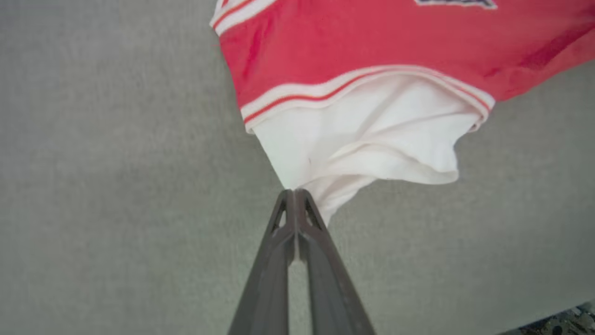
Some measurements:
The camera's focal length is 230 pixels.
(1) Quick one: depth of point x=386, y=273?
Solution: ~16.7 centimeters
(2) Work out how far point x=53, y=63 is from the camera's viewpoint.
Solution: ~18.7 centimeters
(3) Work out how far point x=386, y=273 is from point x=131, y=210.
Solution: ~19.7 centimeters
(4) What's the distance from my viewpoint to point x=161, y=151?
Solution: ~17.2 centimeters
(5) In the actual world, point x=161, y=151 is how far from point x=53, y=63?
Solution: ~13.5 centimeters
